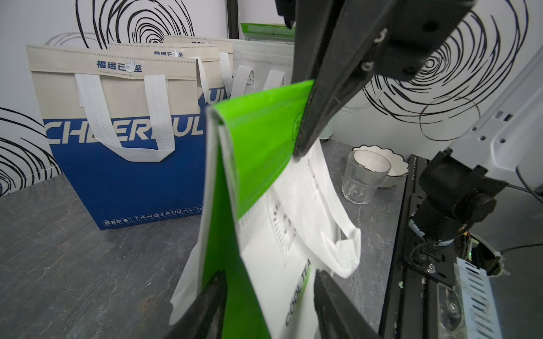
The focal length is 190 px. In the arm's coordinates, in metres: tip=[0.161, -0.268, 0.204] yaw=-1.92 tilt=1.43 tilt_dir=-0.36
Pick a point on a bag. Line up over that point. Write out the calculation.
Bag: pixel (136, 182)
Where the gripper would land: below the image
Offset right in the image: about -0.205 m
Offset up in the image: about 0.190 m
Image right, in the arm's axes = (cos(yaw), sin(yaw)) = (cos(-1.92), sin(-1.92)) = (-0.342, -0.940)
Image up, in the arm's axes = (-sin(yaw), cos(yaw)) = (0.940, -0.342)
Move = offset right * image right + offset up * image up = -0.205 * (-0.342, -0.940) + 0.190 * (0.940, -0.342) = (0.249, 0.128) m
New position = tip + move = (0.161, -0.268) + (0.249, 0.128) = (0.410, -0.140) m
Distance to move = sqrt(0.249^2 + 0.128^2) = 0.280 m
Lined up to begin with (within 0.02 m)? 0.280 >= 0.02, so no
